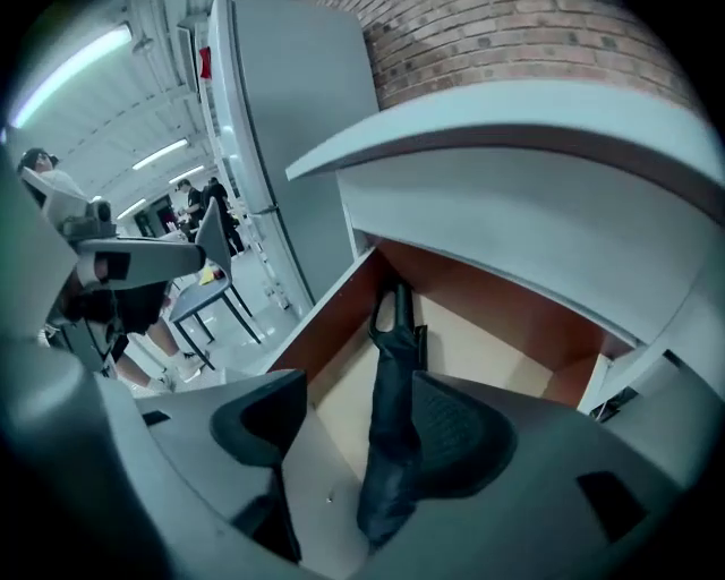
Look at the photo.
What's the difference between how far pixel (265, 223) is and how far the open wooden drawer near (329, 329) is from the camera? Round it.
20 centimetres
